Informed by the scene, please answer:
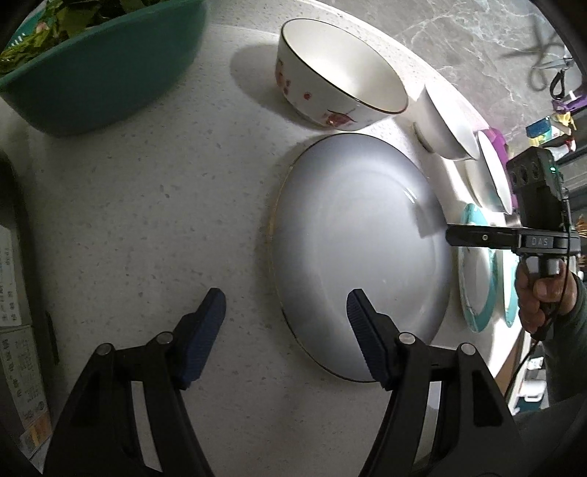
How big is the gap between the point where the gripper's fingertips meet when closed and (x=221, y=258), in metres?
0.046

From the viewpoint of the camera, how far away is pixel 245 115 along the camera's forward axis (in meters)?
0.160

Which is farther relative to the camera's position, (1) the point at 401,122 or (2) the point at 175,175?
(1) the point at 401,122

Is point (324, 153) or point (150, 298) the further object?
point (324, 153)

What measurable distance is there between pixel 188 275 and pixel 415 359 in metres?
0.123

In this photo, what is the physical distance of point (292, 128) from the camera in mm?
173

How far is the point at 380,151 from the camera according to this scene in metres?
0.170

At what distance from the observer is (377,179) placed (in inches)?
6.66

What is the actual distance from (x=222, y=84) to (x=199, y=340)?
0.191 metres

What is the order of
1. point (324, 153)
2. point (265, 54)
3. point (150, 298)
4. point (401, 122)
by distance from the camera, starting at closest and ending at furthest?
1. point (150, 298)
2. point (324, 153)
3. point (265, 54)
4. point (401, 122)

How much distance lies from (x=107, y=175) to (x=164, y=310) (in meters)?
0.098

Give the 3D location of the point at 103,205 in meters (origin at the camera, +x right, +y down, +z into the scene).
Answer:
(-0.119, -0.020, 0.109)

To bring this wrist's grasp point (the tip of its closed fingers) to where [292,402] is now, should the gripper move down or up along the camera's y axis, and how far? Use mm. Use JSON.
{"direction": "down", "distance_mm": 85}

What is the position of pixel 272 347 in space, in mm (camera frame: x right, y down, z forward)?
(-10, 72, 134)

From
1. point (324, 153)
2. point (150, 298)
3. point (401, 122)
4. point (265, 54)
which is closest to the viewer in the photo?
point (150, 298)

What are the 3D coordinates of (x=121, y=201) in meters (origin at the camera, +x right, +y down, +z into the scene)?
(-0.106, -0.022, 0.115)

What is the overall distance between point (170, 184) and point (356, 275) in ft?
0.471

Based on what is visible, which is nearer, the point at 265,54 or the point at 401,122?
the point at 265,54

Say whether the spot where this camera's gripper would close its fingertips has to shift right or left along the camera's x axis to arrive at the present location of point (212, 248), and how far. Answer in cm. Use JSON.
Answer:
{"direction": "left", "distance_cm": 4.6}

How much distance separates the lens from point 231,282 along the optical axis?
0.134 m

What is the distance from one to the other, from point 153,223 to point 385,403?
24.6 centimetres

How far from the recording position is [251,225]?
0.145 m

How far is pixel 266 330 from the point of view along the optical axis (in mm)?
136

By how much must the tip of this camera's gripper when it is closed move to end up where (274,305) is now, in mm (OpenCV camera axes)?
(-8, 10, 11)

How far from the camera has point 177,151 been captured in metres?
0.135

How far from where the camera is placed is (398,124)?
0.765ft

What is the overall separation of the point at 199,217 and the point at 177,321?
0.216ft
